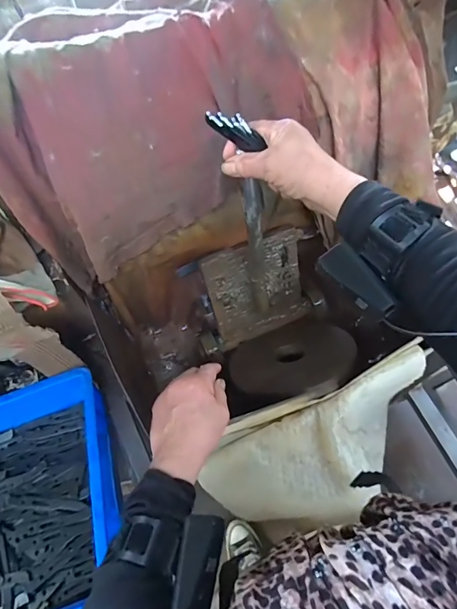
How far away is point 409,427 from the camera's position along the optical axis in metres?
1.164

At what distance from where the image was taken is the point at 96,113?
1.326 feet

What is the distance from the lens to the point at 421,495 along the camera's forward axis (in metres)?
1.185

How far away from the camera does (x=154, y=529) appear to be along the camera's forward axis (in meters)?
0.330

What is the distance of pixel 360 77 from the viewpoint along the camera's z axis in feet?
1.553

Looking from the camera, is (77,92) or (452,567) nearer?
(452,567)

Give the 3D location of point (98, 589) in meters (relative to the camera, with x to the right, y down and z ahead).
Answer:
(-0.103, 0.226, 0.307)

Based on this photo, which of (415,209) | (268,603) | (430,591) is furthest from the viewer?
(415,209)

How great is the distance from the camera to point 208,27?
1.356ft

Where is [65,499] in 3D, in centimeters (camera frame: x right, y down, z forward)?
(-24.6, 29.5, 58.4)

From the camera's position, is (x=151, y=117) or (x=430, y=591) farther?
(x=151, y=117)

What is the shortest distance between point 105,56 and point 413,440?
1230 millimetres

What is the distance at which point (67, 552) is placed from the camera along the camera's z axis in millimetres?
555

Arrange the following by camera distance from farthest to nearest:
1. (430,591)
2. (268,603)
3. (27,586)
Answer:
1. (27,586)
2. (268,603)
3. (430,591)

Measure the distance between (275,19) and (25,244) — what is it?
0.397 m

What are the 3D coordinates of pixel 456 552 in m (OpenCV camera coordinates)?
(0.126, 0.137, 0.214)

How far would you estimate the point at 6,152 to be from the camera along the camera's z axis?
0.406 metres

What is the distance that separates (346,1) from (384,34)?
59 mm

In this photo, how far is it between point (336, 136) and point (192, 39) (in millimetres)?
206

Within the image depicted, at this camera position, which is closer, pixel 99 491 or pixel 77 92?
pixel 77 92

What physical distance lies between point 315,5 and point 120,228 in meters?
0.341

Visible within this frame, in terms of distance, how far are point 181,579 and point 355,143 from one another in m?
0.517

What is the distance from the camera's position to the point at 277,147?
363mm
